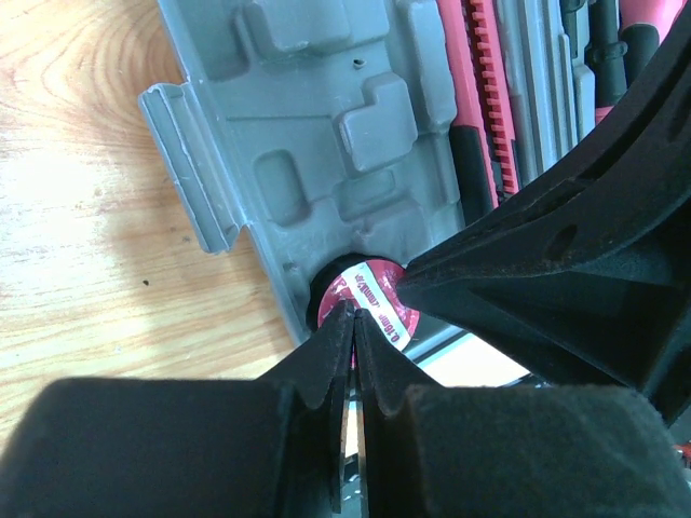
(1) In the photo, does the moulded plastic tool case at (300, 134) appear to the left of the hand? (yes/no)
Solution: Yes
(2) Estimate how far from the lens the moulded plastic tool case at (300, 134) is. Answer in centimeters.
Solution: Depth: 13.8cm.
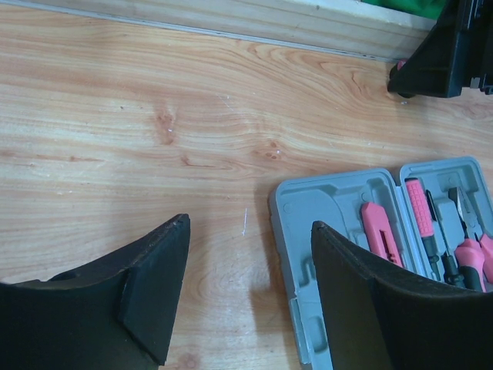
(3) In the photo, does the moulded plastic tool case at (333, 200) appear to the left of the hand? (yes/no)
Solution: No
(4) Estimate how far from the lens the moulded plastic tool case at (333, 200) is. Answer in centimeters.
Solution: Depth: 26.5cm.
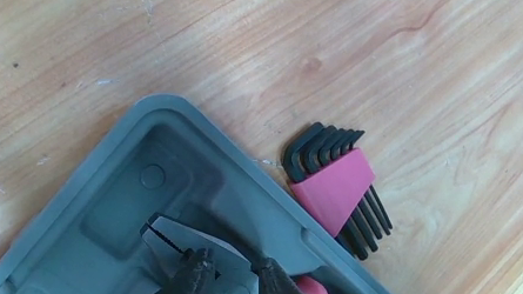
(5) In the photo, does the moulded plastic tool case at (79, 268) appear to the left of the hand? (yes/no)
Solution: Yes
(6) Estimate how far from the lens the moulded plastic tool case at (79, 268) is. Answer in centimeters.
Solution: Depth: 14.6cm.
